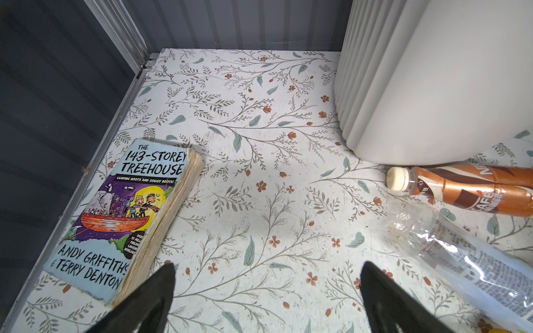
Turned upside down, would this picture show the white cap at <398, 174> on the gripper's left?
=> Yes
Suppose a robot must pull the book at <102, 258>, not push it, so it lines up with the image centre. Which side of the book at <102, 258> should the gripper hold, right or left?
=> Right
With only leftward moves allowed in the camera's view, which of the white cap at <398, 174> or the book at <102, 258> should be moved to close the gap between them?
=> The white cap
